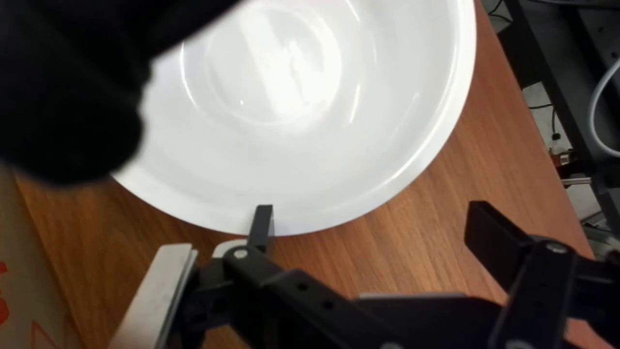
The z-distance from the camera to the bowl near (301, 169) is 8.5 in.
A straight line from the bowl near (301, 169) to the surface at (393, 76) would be 3.3 in long.
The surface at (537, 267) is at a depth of 3.9 in.
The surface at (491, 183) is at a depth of 10.1 in.
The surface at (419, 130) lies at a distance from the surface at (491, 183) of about 4.4 in.
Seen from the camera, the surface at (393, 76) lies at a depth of 8.9 in.
